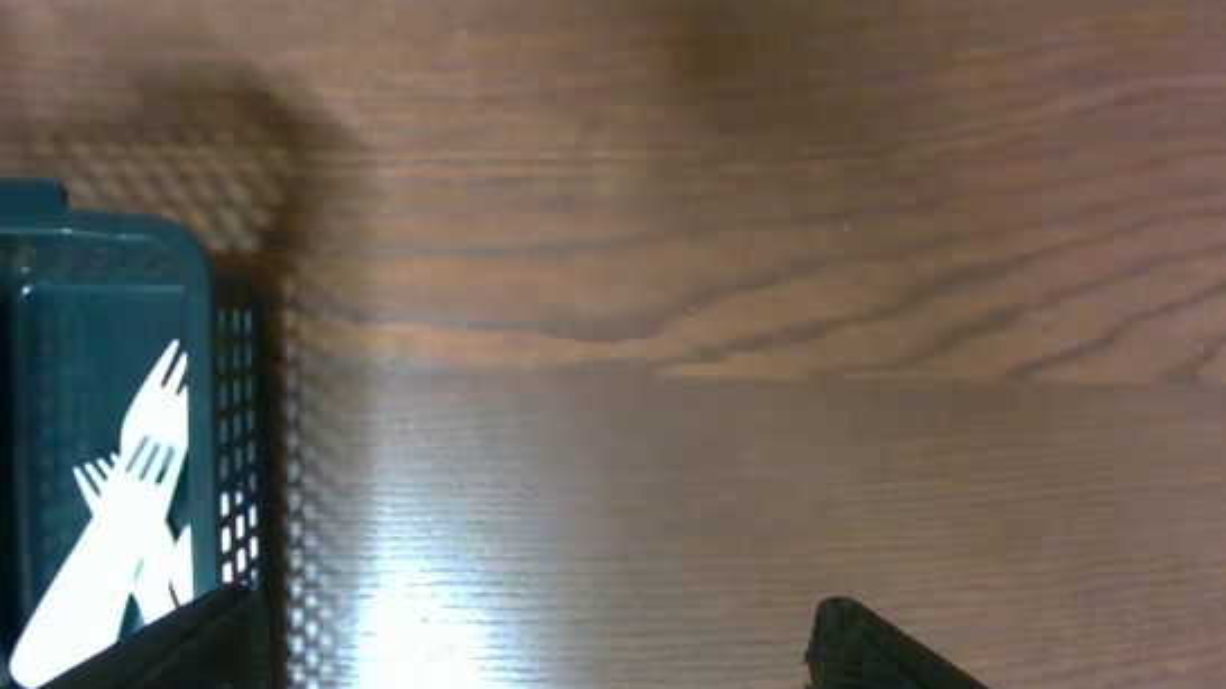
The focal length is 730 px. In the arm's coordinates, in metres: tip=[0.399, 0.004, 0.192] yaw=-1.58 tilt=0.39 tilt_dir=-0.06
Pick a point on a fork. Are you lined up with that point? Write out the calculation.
Fork: at (72, 629)
Spot straight below the gripper: (525, 449)
Error right in the image ≈ -0.180 m
Error up in the image ≈ -0.072 m
Image right, in the arm's axes = (cos(yaw), sin(yaw)) = (cos(-1.58), sin(-1.58)) = (-0.009, -1.000)
Image up, in the arm's axes = (-sin(yaw), cos(yaw)) = (1.000, -0.009)
Move = error right * image right + error up * image up = -0.180 * (-0.009, -1.000) + (-0.072) * (1.000, -0.009) = (-0.070, 0.181) m
New position = tip + move = (0.399, 0.004) + (-0.070, 0.181) = (0.329, 0.185) m
Distance to move = sqrt((-0.070)^2 + 0.181^2) = 0.194 m
Lined up (within 0.02 m)? 0.194 >= 0.02, so no
